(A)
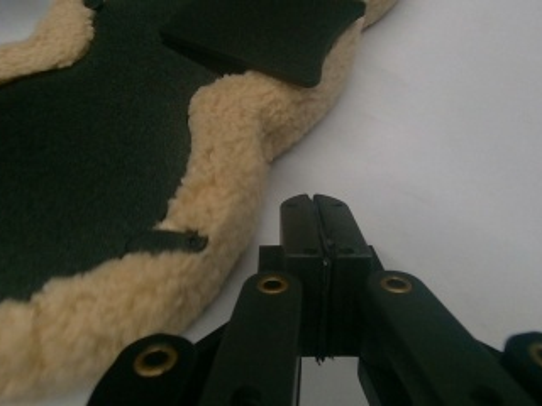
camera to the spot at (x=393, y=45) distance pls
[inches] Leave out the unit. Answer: 7.2
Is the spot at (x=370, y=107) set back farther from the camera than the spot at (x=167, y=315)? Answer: yes
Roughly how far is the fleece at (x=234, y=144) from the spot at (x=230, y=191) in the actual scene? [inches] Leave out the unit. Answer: 0.6
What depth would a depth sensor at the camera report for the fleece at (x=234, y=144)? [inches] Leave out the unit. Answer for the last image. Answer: 4.0
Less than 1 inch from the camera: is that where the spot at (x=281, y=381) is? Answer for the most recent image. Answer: no
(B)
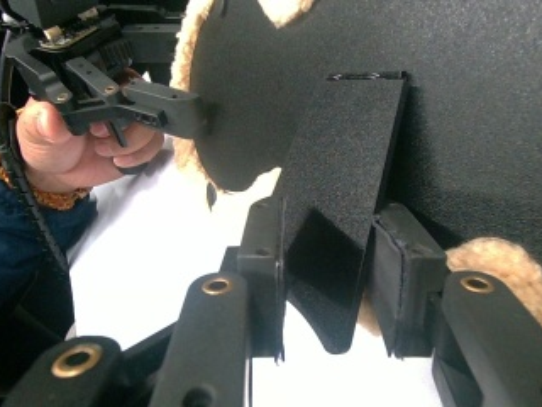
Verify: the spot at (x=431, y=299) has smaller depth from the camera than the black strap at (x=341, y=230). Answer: yes
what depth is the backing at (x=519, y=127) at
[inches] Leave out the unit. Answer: 4.0
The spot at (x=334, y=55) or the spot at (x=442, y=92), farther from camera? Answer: spot at (x=334, y=55)
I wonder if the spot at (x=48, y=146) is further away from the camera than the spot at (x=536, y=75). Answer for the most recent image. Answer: yes
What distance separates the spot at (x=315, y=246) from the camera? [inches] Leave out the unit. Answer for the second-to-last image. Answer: 3.1
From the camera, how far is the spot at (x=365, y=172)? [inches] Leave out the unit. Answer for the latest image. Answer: 3.9
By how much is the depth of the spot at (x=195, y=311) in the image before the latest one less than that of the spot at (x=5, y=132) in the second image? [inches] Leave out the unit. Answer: 6.7
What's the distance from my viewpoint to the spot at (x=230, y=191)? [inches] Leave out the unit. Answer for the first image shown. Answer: 3.8
